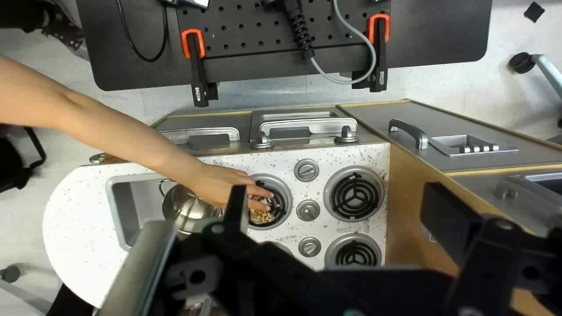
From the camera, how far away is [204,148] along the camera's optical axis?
0.731m

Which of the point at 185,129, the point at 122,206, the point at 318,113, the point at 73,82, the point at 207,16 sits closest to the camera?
the point at 207,16

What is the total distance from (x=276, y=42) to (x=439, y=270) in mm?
435

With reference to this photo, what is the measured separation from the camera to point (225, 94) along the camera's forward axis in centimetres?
116.8

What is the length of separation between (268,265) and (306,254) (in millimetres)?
687

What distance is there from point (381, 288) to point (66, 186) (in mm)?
754

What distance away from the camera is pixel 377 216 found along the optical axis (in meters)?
0.688

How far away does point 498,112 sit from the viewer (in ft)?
4.035

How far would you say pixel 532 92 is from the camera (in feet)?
3.974

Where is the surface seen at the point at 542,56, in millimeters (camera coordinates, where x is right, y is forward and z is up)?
(912, 1124, 355)

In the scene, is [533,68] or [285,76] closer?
[285,76]

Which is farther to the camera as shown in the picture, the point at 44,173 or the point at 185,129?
the point at 44,173

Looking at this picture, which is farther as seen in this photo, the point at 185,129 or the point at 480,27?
the point at 185,129

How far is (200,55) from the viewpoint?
1.542 ft

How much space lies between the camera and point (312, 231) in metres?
0.735

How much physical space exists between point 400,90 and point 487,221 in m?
1.145

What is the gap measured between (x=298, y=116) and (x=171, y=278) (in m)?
0.852

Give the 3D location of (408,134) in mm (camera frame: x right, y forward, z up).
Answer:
(281, 706, 53)

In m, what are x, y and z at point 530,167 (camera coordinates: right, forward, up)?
(0.388, 0.501, -0.014)

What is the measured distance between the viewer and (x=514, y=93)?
3.968 ft

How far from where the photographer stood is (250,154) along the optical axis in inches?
26.65

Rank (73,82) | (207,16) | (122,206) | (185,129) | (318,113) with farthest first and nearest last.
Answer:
(73,82), (318,113), (185,129), (122,206), (207,16)

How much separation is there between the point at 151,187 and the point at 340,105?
2.259 feet
